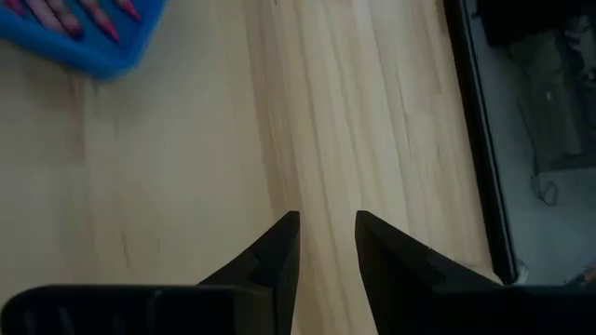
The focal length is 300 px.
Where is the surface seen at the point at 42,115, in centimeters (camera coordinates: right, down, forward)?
(-14.2, -2.9, 16.4)

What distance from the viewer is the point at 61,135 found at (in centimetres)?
16.8

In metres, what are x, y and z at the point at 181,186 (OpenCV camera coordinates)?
(-0.078, 0.011, 0.196)

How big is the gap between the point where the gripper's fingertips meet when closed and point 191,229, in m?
0.121

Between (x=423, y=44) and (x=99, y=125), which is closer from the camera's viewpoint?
(x=99, y=125)

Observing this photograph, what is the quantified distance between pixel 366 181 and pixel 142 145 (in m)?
0.184

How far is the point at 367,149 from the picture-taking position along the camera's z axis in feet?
0.928

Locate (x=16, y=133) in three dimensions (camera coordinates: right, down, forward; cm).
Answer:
(-15.0, -1.9, 15.8)

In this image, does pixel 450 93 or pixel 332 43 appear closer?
pixel 332 43

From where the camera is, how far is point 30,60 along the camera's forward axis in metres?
0.165

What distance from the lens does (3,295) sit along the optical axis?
0.487 feet

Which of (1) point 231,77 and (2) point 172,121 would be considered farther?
(1) point 231,77

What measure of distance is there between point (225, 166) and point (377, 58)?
0.636 ft

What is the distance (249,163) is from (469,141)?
0.948 ft

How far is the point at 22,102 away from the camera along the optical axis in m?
0.161

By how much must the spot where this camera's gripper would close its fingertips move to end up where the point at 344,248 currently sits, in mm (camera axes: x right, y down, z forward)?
(26, 49, 147)

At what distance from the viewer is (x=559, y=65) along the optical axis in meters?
2.172

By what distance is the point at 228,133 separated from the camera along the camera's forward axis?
217mm

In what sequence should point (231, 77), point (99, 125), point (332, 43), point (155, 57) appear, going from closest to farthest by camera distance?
point (99, 125) < point (155, 57) < point (231, 77) < point (332, 43)

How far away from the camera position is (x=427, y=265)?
0.214 feet

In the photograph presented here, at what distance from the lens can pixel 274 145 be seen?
0.769 ft

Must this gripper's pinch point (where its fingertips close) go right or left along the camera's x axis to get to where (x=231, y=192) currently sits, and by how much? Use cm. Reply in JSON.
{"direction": "left", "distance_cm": 5.9}

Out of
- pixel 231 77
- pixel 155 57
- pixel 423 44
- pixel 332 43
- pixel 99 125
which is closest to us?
pixel 99 125

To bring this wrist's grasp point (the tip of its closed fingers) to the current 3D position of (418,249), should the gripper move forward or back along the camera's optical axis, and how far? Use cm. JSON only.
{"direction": "back", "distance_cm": 3.6}

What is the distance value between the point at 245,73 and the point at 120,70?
0.341ft

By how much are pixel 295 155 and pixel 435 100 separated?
0.200 metres

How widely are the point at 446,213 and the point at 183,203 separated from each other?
0.273m
